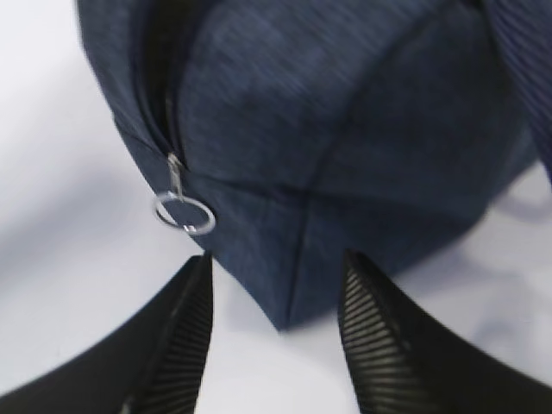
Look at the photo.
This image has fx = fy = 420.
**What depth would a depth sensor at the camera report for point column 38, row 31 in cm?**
42.0

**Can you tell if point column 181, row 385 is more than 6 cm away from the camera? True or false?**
true

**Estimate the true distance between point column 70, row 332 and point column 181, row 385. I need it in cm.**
18.3

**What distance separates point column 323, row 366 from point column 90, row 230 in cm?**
17.1

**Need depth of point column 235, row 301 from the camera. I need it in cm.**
24.3

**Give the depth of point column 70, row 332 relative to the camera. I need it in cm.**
23.8

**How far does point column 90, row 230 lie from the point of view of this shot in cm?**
27.8

